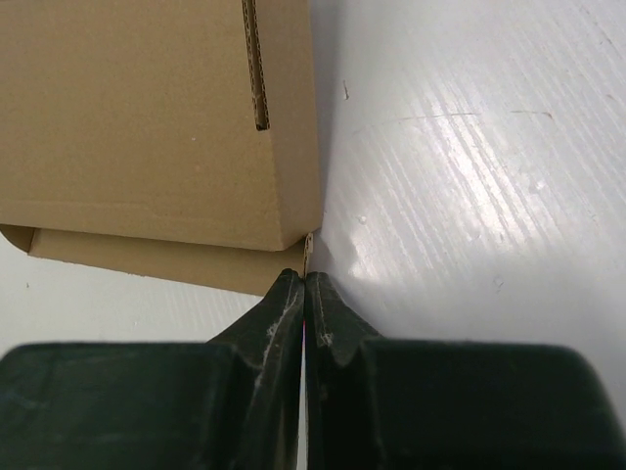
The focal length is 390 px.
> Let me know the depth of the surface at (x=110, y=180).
6.5 in
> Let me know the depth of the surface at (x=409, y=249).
5.7 in
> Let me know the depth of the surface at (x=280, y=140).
5.1 in
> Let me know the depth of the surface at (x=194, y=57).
5.1 in
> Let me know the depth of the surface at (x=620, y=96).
4.7 in
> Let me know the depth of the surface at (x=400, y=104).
6.0 in
